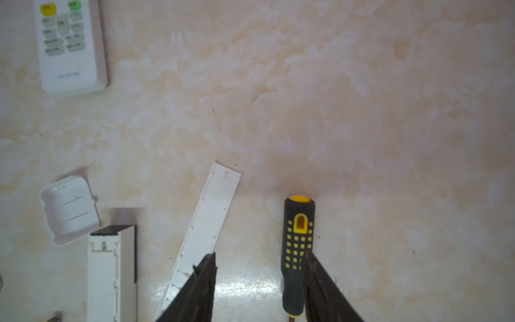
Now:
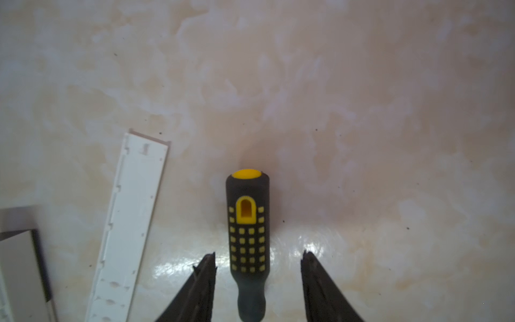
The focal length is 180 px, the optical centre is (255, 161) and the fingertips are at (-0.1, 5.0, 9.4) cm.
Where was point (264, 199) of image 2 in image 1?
[312, 217]
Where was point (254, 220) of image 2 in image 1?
[305, 231]
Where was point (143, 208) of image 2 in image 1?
[217, 217]
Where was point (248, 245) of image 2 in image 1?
[299, 249]
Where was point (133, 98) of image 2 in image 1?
[220, 140]
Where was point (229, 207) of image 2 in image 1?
[287, 220]
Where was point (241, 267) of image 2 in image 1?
[293, 266]
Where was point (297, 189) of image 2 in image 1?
[331, 214]
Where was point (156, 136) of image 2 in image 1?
[233, 166]
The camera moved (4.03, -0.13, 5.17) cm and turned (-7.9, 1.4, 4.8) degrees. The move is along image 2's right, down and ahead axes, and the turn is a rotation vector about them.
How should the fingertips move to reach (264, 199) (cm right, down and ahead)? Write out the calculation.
In image 1: (312, 217)
Lens distortion: small
Corrected for the turn = (312, 217) rotated by (7.9, -1.4, -4.8) degrees = (309, 186)
Parallax in x = 309 - 264 = 45 px
Pixels from centre = 309 - 255 = 54 px
Depth = (focal length · move right - pixels from centre · move ahead) / parallax = (180 · 4.03 - 54 · 5.17) / 45 = (725.4 - 279.18) / 45 = 446.22 / 45 = 9.9 cm
Right of the camera = (x - centre x) · depth / focal length = (264 - 255) · 9.9 / 180 = 0.5 cm
Down from the camera = (y - centre y) · depth / focal length = (199 - 161) · 9.9 / 180 = 2.1 cm
Offset = (right, down, depth) - fingertips = (0.5, 2.1, 9.9) - (-0.1, 5.0, 9.4) = (0.6, -2.9, 0.5) cm
Would the fingertips close on that exact spot? no
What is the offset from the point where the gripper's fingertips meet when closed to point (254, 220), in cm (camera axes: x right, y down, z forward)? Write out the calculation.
In image 1: (305, 231)
Lens distortion: small
Corrected for the turn = (305, 231) rotated by (7.9, -1.4, -4.8) degrees = (303, 199)
Parallax in x = 303 - 254 = 49 px
Pixels from centre = 303 - 255 = 48 px
Depth = (focal length · move right - pixels from centre · move ahead) / parallax = (180 · 4.03 - 48 · 5.17) / 49 = (725.4 - 248.16) / 49 = 477.24 / 49 = 9.7 cm
Right of the camera ≈ -0.1 cm
Down from the camera ≈ 3.0 cm
Offset = (right, down, depth) - fingertips = (-0.1, 3.0, 9.7) - (-0.1, 5.0, 9.4) = (0.0, -2.0, 0.3) cm
Would the fingertips close on that exact spot? maybe
